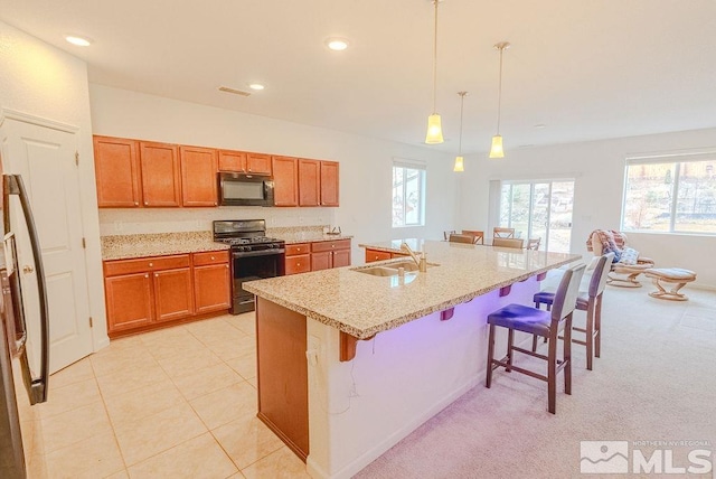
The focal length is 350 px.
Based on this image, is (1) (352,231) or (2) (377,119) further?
(1) (352,231)

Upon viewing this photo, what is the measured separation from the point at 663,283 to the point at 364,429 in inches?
251

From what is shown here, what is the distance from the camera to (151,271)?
355cm

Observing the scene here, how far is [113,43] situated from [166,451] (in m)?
2.91

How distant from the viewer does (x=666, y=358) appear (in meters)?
3.08

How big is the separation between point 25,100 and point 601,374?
4.91 m

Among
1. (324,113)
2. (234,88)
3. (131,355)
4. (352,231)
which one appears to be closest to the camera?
(131,355)

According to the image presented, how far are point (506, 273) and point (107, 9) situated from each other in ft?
10.3

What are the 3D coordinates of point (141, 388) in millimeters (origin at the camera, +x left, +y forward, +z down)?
(1596, 2566, 1101)

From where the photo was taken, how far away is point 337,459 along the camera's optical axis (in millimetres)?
1699

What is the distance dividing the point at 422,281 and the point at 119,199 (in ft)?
10.5

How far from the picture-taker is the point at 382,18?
7.67 ft

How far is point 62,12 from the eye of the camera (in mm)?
2279

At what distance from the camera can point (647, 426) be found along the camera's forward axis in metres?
2.14

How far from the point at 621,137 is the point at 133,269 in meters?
7.66

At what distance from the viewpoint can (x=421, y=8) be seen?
2.22m

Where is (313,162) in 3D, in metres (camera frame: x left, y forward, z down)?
(0.66, 5.17, -1.14)

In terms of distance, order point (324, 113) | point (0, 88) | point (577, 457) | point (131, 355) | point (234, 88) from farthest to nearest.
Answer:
point (324, 113) → point (234, 88) → point (131, 355) → point (0, 88) → point (577, 457)

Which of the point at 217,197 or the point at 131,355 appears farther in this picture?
the point at 217,197

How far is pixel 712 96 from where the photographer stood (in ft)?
12.8

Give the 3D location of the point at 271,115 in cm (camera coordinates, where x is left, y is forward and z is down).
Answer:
(121, 484, -172)

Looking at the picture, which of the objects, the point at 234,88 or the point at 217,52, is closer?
the point at 217,52

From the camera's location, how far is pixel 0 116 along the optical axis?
2.44m
